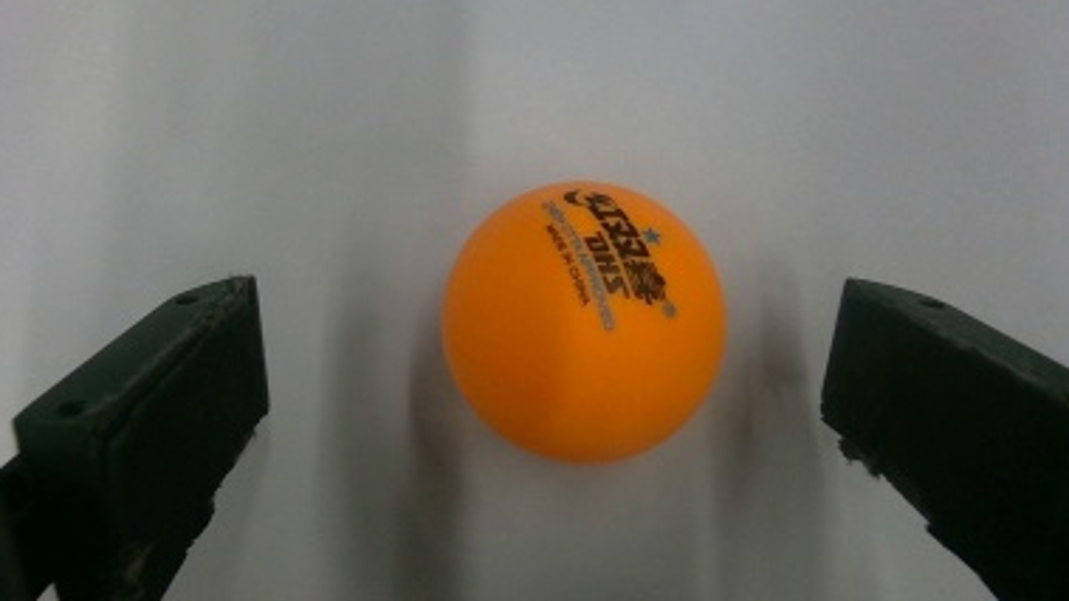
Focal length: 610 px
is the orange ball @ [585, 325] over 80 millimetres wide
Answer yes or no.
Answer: No.
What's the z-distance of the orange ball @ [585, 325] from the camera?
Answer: 7.1 centimetres.
